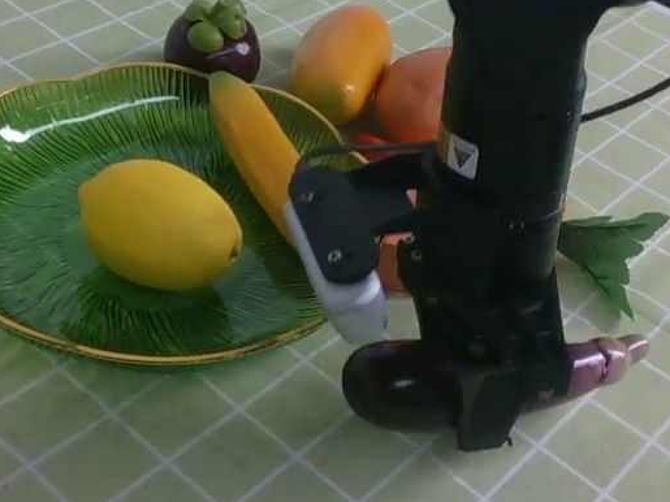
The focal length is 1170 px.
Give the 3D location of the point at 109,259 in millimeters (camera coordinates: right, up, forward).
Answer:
(-117, -4, 611)

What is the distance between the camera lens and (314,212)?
18.36 inches

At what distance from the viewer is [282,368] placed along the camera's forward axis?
1.987 feet

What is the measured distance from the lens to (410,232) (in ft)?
1.630

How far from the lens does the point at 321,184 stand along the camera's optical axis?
47.7cm

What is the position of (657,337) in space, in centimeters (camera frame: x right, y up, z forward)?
(18.2, -4.9, 66.6)

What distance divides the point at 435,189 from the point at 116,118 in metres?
0.292

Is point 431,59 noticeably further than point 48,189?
Yes

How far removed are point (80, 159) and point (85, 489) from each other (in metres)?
0.228

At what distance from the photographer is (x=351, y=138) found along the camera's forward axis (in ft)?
2.440

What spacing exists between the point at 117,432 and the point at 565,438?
0.733 feet

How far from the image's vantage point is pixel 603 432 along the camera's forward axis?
607 mm

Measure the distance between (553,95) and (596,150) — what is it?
0.373 metres

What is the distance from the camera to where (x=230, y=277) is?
25.51 inches

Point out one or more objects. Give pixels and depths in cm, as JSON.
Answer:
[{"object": "eggplant", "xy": [392, 383], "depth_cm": 53.3}]

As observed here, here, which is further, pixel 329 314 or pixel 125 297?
pixel 125 297

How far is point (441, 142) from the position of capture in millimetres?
472

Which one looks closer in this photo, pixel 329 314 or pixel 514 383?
pixel 329 314
